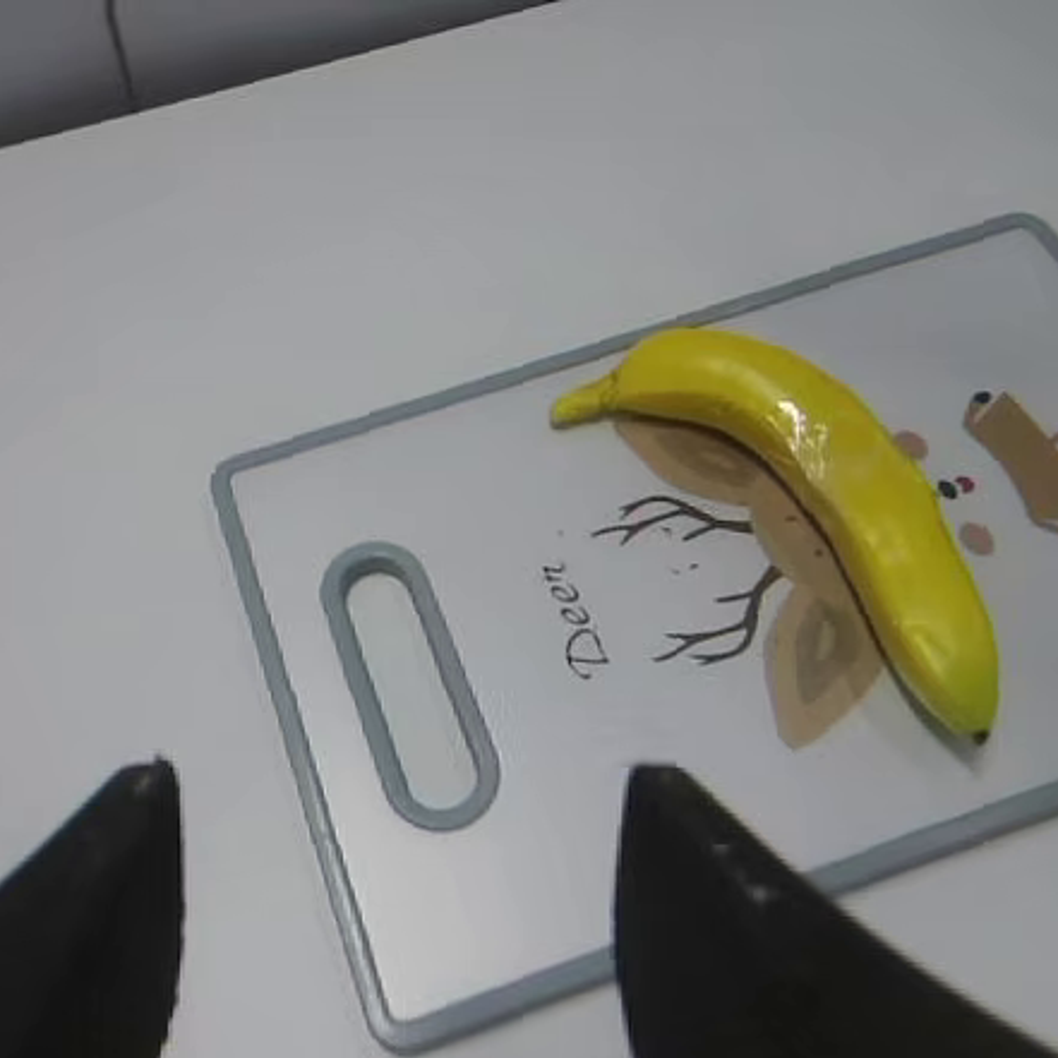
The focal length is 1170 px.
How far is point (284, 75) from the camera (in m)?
0.616
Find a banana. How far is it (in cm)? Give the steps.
Position in the image: (735, 385)
Edges: (631, 352), (992, 631)
Apparent size = sqrt((992 - 631)^2 + (631 - 352)^2) = 456 px
Actual size: about 15.8 cm
Distance from the camera = focal length * actual size / apparent size = 1170 * 15.8 / 456 = 40.5 cm
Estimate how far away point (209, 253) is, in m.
0.541
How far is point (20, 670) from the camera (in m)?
0.448
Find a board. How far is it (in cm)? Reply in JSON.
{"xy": [612, 593], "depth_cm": 43.0}
